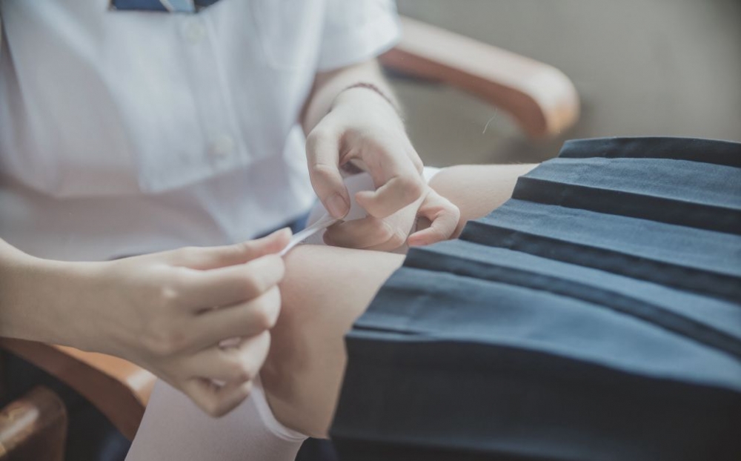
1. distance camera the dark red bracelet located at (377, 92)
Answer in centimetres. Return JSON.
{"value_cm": 85.1}
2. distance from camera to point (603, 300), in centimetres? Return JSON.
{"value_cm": 61.3}
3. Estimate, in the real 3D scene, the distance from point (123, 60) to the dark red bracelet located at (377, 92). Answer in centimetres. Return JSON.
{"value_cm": 20.7}
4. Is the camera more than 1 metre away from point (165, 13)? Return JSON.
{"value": false}
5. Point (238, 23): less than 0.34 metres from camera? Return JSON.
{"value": false}
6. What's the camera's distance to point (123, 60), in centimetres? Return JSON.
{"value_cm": 79.2}
